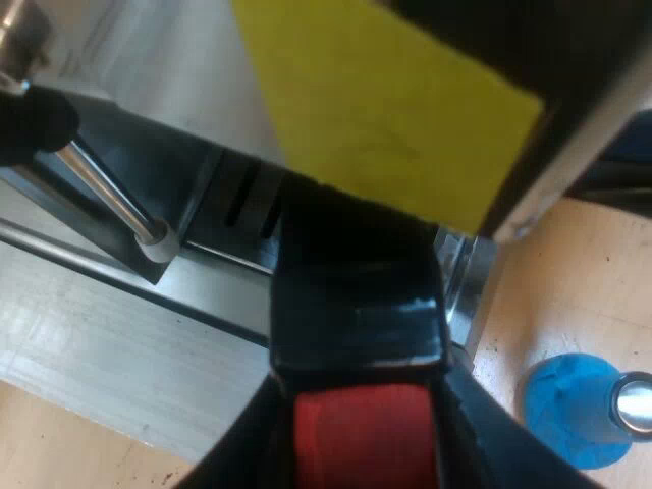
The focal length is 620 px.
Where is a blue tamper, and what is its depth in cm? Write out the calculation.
Position in the image: (576, 408)
Endpoints: (586, 354), (586, 469)
Span in the image = 469 − 354 = 115 px
True span ≈ 5.0 cm
Distance = focal length × true span / span in the image = 620 × 5.0 / 115 = 27.0 cm
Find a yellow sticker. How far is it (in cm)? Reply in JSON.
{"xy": [397, 112], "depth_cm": 5.7}
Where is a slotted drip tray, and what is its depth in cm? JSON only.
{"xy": [245, 199], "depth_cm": 25.8}
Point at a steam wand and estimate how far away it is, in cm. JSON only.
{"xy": [102, 194], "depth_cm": 17.9}
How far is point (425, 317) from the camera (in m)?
0.090
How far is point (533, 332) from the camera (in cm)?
29.6
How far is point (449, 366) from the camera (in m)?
0.092
